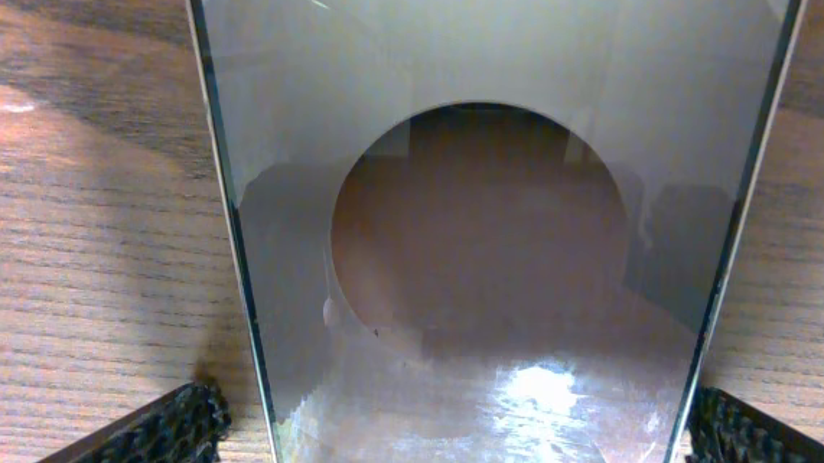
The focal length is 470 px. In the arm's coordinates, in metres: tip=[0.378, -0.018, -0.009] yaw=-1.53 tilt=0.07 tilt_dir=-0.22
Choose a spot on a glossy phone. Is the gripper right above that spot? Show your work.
Glossy phone: at (476, 234)
Going straight down, the gripper lands at: (460, 413)
Gap right in the image ≈ 0.003 m
Gap up in the image ≈ 0.039 m
Image right, in the arm's axes = (cos(yaw), sin(yaw)) = (cos(-1.53), sin(-1.53)) = (0.041, -0.999)
Image up, in the arm's axes = (-sin(yaw), cos(yaw)) = (0.999, 0.041)
Move = gap right · image right + gap up · image up = 0.003 · (0.041, -0.999) + 0.039 · (0.999, 0.041) = (0.039, -0.001) m
Target = tip + move = (0.378, -0.018) + (0.039, -0.001) = (0.417, -0.019) m
Distance to move = √(0.039² + (-0.001)²) = 0.039 m
Lined up (within 0.02 m)? 0.039 ≥ 0.02, so no
